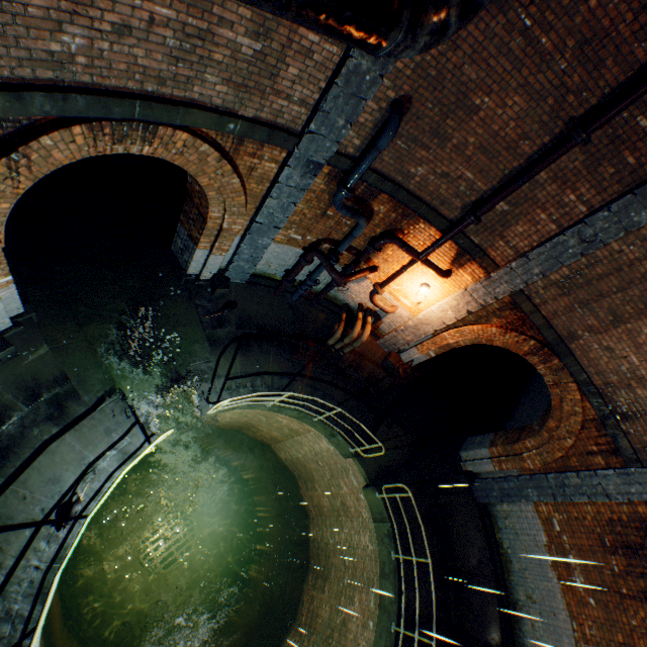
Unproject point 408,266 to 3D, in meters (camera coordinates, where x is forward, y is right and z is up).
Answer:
(8.02, 2.12, 1.42)

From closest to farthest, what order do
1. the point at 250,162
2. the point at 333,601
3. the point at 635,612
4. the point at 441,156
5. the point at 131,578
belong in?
the point at 250,162 < the point at 441,156 < the point at 635,612 < the point at 333,601 < the point at 131,578

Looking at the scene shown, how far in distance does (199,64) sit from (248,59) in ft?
2.04

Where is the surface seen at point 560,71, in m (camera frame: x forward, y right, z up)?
(4.91, 3.60, 3.83)

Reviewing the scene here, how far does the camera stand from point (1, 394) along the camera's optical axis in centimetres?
570

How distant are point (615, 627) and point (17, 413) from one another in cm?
1302

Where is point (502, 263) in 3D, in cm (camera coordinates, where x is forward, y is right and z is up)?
(764, 424, 142)

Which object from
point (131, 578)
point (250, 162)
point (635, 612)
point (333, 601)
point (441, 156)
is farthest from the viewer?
point (131, 578)

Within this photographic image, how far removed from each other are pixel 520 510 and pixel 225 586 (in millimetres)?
13539

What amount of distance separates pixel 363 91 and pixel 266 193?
8.27 ft

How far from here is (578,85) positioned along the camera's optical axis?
502cm

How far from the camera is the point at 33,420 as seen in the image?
19.3 feet

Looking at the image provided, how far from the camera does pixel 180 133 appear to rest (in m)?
4.55

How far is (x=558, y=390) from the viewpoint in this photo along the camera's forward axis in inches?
328

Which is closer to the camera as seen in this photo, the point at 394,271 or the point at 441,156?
the point at 441,156

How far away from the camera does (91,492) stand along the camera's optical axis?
5895 millimetres

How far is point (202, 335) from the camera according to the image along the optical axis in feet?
27.2

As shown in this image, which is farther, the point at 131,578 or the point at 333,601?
the point at 131,578

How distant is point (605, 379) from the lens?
7.57 metres

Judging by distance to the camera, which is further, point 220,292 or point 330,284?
point 330,284

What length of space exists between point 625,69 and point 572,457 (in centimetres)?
826

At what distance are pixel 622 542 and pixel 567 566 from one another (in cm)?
150

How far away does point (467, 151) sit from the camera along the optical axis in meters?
6.02
